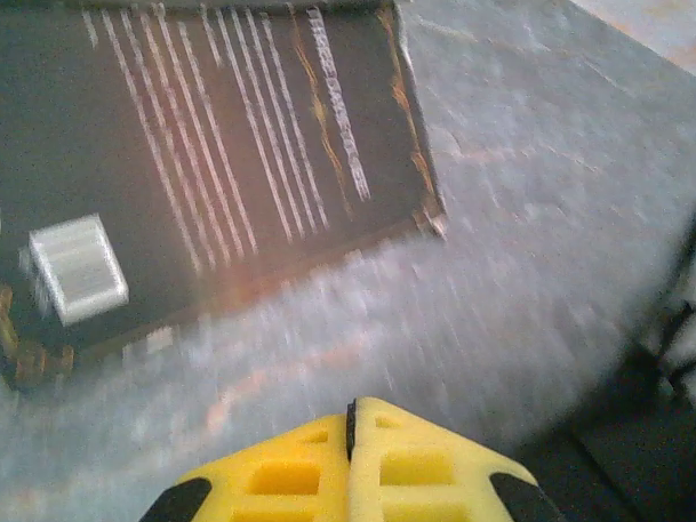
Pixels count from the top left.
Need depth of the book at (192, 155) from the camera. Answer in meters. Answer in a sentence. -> From the viewpoint of this photo, the book at (192, 155) is 0.180 meters away.
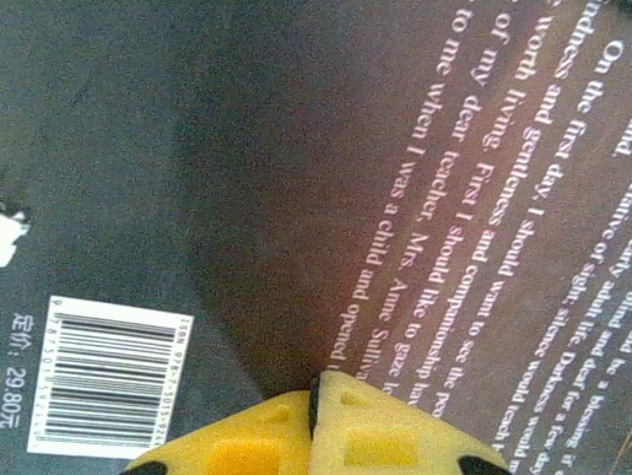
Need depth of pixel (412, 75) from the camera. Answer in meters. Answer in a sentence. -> From the viewpoint of this photo, pixel (412, 75) is 0.083 meters away.
